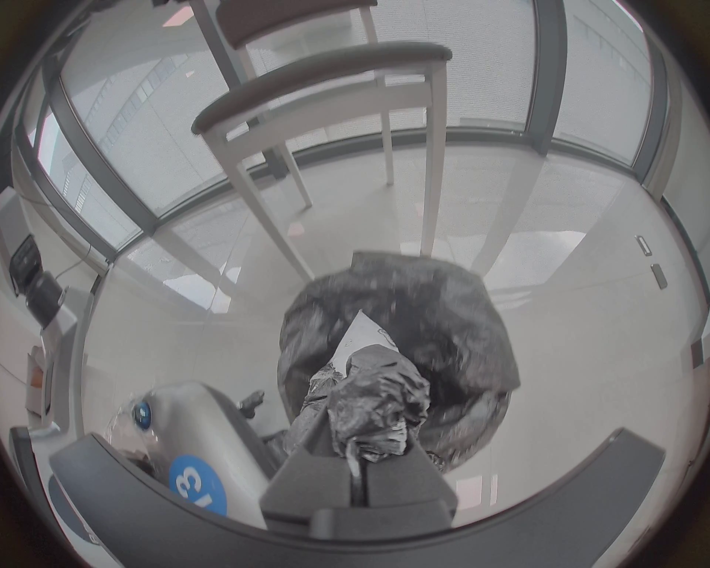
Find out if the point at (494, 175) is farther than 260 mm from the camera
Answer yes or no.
yes
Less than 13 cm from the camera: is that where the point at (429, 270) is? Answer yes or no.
no
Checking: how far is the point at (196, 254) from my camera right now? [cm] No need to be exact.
77 cm or so.
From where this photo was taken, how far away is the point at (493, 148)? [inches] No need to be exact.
The point at (493, 148) sits about 29 in away.
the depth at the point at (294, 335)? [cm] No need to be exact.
Approximately 19 cm.
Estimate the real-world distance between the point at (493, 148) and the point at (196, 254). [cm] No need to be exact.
The distance is about 161 cm.
